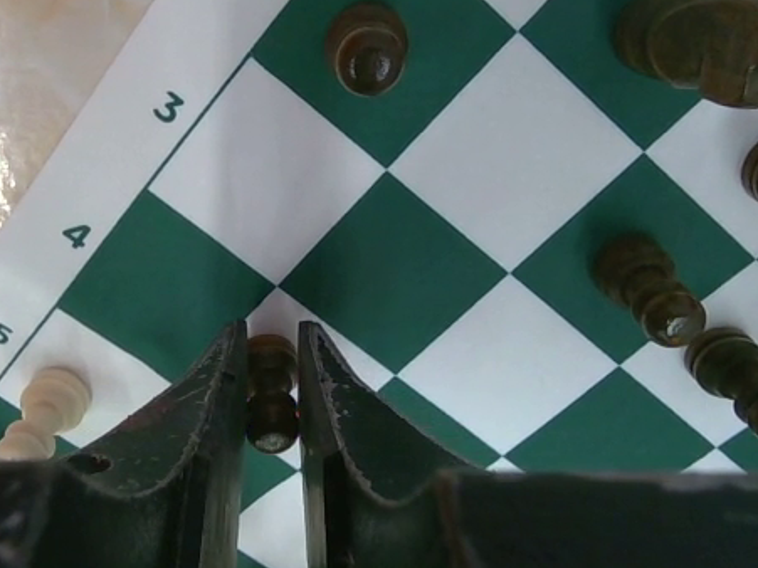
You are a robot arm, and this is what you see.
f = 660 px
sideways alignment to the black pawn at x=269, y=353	0.001 m left.
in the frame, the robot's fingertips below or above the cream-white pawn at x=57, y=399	Above.
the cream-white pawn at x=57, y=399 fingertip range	0.057 m.
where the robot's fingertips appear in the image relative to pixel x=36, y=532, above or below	Above.
